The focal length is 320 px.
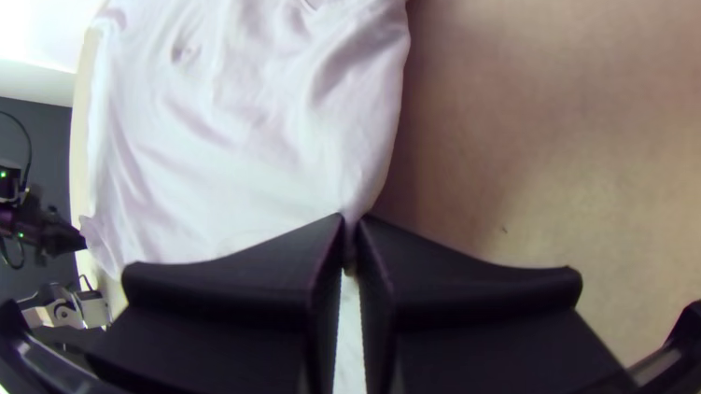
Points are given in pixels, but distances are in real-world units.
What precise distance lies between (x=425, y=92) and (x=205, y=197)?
17.8cm

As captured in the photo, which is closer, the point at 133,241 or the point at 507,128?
the point at 507,128

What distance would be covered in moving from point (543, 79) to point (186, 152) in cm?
25.9

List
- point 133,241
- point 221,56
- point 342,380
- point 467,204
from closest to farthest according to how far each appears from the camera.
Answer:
point 467,204 < point 342,380 < point 221,56 < point 133,241

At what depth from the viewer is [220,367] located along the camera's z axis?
0.112 ft

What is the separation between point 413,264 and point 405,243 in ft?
0.046

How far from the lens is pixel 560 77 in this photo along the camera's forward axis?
0.378 ft

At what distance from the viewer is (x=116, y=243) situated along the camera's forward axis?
354mm

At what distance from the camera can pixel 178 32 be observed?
263mm

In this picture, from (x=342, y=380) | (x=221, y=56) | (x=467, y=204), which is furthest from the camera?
(x=221, y=56)

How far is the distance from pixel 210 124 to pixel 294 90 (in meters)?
0.087

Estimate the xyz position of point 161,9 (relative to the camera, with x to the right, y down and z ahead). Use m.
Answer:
(-0.238, -0.219, 0.294)

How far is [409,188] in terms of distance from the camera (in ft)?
0.518

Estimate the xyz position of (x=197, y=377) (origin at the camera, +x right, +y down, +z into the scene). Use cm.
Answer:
(-1.8, 2.3, 3.1)

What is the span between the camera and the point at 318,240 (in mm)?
76

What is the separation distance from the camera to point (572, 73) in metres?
0.112

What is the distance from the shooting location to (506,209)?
5.31 inches

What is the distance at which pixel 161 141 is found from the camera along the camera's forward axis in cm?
26.9

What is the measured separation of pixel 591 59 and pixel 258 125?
7.54 inches

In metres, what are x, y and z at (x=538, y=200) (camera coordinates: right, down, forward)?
(0.084, 0.005, 0.127)

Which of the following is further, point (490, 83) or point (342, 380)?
point (342, 380)

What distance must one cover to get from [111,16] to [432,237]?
688 millimetres

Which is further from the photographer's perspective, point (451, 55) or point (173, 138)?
point (173, 138)
